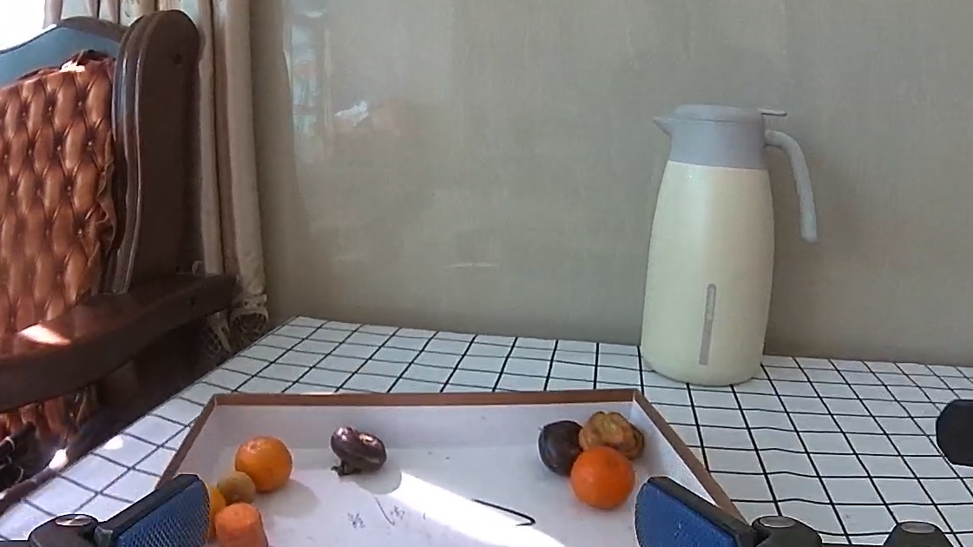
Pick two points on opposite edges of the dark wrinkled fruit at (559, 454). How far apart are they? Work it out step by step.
True size ~ 3.8 cm
Edges: (559, 421), (559, 475)
Size in the image = 475 - 421 = 54 px
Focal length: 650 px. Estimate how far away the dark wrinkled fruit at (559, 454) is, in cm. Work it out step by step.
Distance from the camera = focal length * true size / size in the image = 650 * 3.8 / 54 = 45.7 cm
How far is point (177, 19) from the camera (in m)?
0.68
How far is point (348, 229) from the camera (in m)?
0.81
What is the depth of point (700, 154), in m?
0.56
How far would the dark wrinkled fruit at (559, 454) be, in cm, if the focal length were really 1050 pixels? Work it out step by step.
Distance from the camera = focal length * true size / size in the image = 1050 * 3.8 / 54 = 73.9 cm
